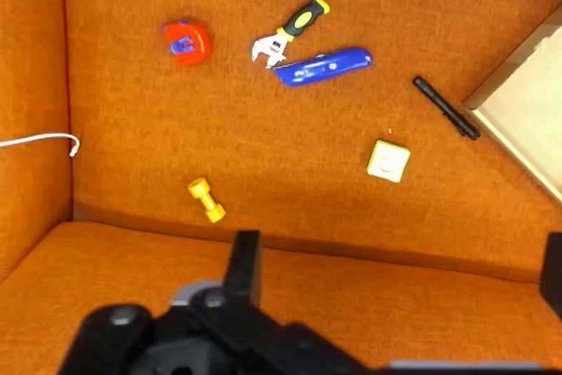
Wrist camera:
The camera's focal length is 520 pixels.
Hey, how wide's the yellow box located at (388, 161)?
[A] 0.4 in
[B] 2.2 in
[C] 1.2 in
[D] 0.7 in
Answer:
[B] 2.2 in
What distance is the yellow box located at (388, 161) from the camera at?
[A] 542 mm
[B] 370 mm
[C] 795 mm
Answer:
[C] 795 mm
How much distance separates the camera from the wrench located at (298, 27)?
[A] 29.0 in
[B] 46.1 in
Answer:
[A] 29.0 in
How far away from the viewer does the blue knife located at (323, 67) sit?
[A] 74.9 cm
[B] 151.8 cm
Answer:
[A] 74.9 cm
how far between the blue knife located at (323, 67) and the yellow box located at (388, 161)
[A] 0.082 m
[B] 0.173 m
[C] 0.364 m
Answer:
[B] 0.173 m
